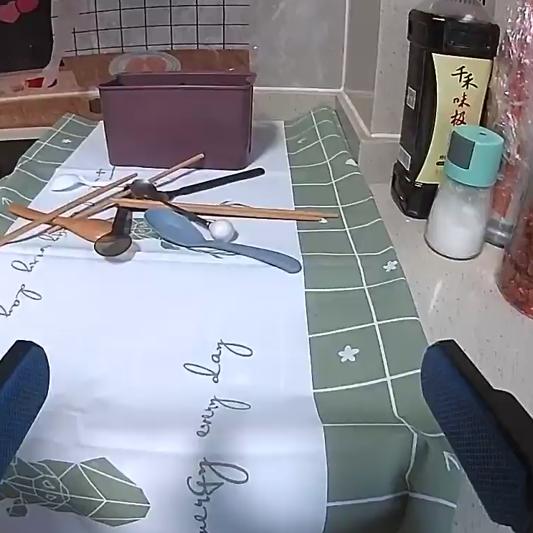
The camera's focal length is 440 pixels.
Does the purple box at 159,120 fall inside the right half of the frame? No
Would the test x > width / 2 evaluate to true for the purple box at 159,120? No
